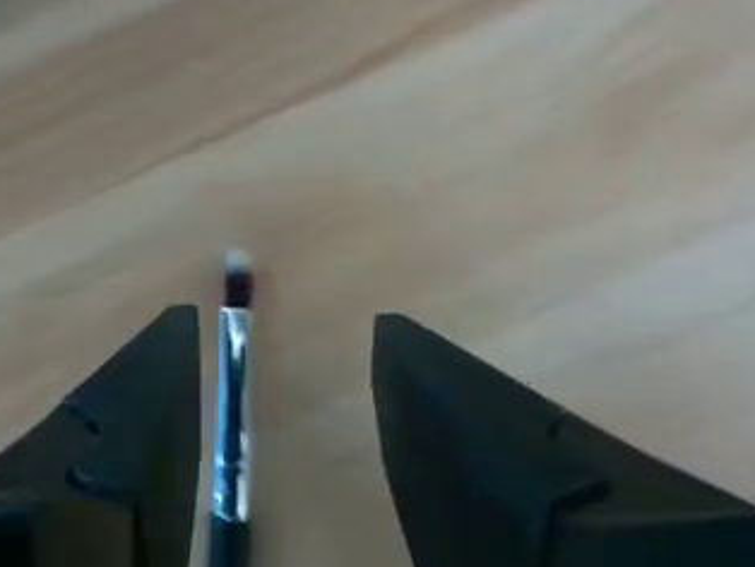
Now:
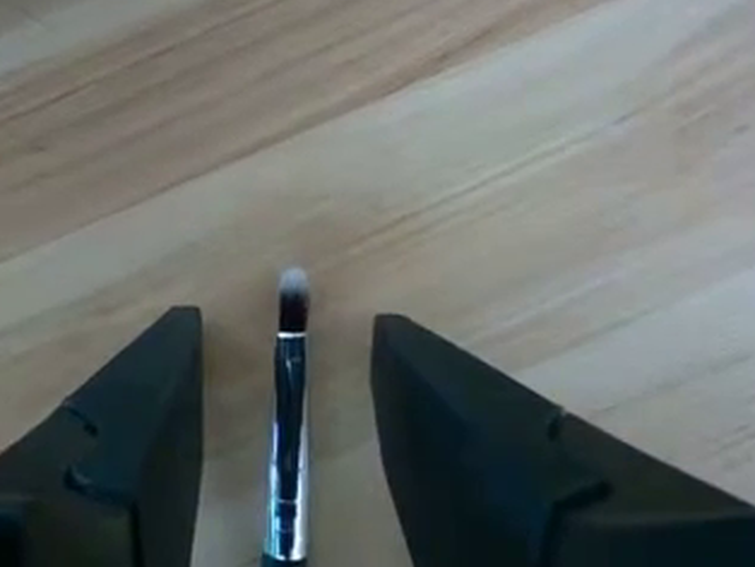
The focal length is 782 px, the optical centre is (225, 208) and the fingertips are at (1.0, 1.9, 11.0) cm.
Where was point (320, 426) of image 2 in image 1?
[268, 398]
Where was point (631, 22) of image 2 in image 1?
[559, 18]
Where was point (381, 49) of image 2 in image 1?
[325, 46]
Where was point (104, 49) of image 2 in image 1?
[82, 50]
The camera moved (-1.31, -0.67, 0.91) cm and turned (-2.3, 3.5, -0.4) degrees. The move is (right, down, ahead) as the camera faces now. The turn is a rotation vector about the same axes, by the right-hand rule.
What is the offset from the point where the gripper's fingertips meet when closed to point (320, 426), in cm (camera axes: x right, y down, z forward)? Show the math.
Match in image 1: (268, 398)
Lens distortion: small
With the camera's turn undone = (268, 398) rotated by (2.3, -3.5, 0.4) degrees = (219, 365)
Shift in x = 219 - 320 = -101 px
Pixels from centre = 219 - 225 = -6 px
Depth = (focal length * move right - pixels from centre * move ahead) / shift = (782 * (-1.31) - (-6) * 0.91) / (-101) = (-1024.42 - (-5.46)) / (-101) = -1018.96 / (-101) = 10.1 cm
Right of the camera = (x - centre x) * depth / focal length = (320 - 225) * 10.1 / 782 = 1.2 cm
Down from the camera = (y - centre y) * depth / focal length = (426 - 208) * 10.1 / 782 = 2.8 cm
From the fingertips = (right, down, depth) - fingertips = (1.2, 2.8, 10.1) - (1.0, 1.9, 11.0) = (0.2, 0.9, -0.9) cm
Between the fingers? yes
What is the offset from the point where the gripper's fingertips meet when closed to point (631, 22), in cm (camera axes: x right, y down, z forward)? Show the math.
Match in image 1: (559, 18)
Lens distortion: small
With the camera's turn undone = (559, 18) rotated by (2.3, -3.5, 0.4) degrees = (508, -8)
Shift in x = 508 - 631 = -123 px
Pixels from centre = 508 - 225 = 283 px
Depth = (focal length * move right - pixels from centre * move ahead) / shift = (782 * (-1.31) - 283 * 0.91) / (-123) = (-1024.42 - 257.53) / (-123) = -1281.95 / (-123) = 10.4 cm
Right of the camera = (x - centre x) * depth / focal length = (631 - 225) * 10.4 / 782 = 5.4 cm
Down from the camera = (y - centre y) * depth / focal length = (22 - 208) * 10.4 / 782 = -2.5 cm
From the fingertips = (right, down, depth) - fingertips = (5.4, -2.5, 10.4) - (1.0, 1.9, 11.0) = (4.4, -4.4, -0.6) cm
Between the fingers? no
